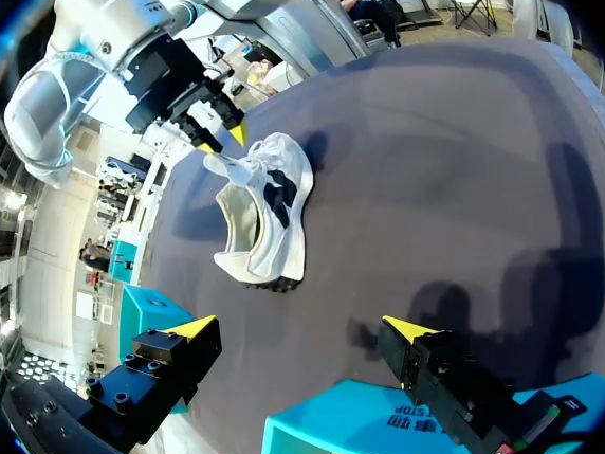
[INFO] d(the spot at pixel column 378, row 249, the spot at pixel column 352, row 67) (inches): 17
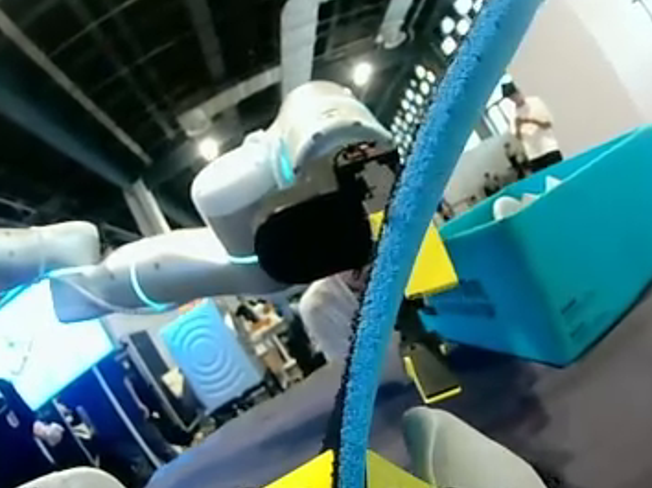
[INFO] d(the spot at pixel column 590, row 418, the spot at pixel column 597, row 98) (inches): 225
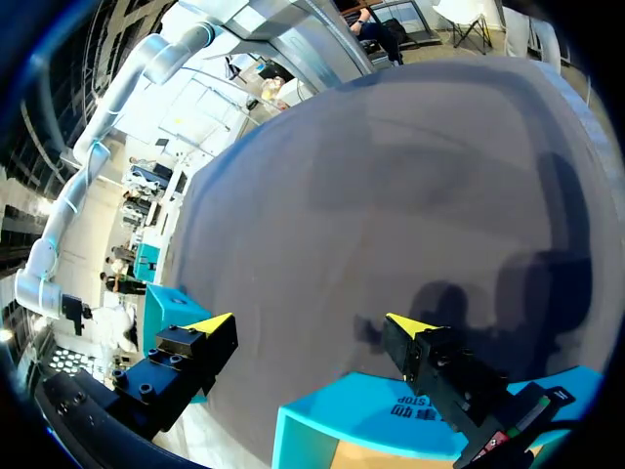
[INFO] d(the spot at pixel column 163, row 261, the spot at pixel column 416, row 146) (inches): 66
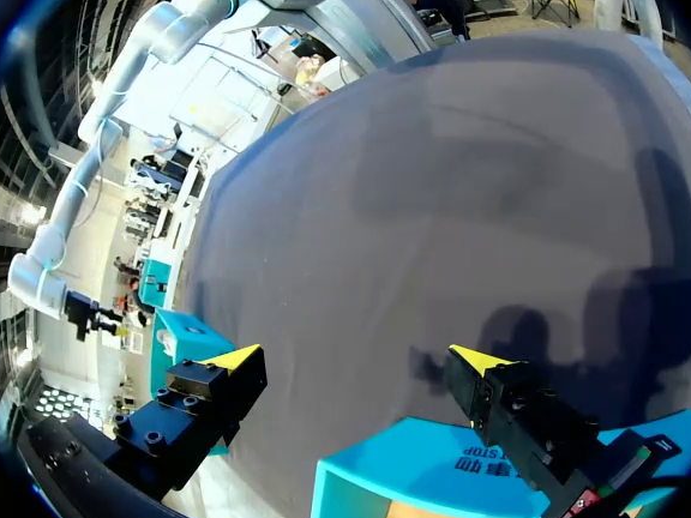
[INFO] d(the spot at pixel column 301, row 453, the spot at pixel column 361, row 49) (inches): 42
